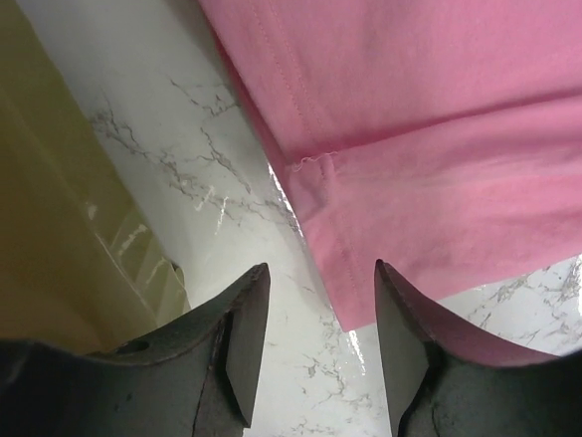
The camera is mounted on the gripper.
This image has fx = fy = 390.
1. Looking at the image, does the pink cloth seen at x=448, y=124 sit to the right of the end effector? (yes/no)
Yes.
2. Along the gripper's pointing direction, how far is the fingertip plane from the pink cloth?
7.0 cm more.
